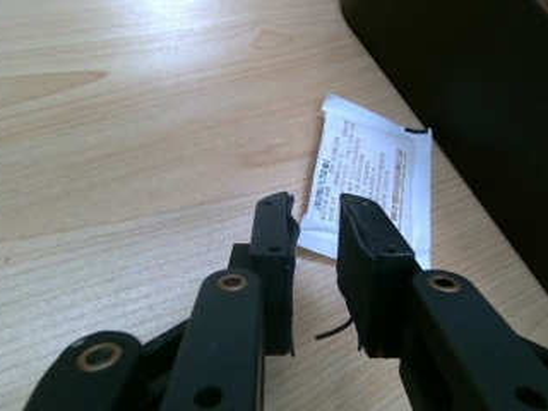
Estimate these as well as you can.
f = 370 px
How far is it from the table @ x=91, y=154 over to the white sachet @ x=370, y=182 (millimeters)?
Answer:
~102 millimeters
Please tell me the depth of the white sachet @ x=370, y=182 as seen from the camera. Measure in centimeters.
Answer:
~14.4 centimeters
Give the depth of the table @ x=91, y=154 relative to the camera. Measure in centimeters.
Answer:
~12.9 centimeters
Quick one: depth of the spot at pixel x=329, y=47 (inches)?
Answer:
~7.0 inches
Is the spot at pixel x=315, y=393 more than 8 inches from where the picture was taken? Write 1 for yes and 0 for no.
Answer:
0
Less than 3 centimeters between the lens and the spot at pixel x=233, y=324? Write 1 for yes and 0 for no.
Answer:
0
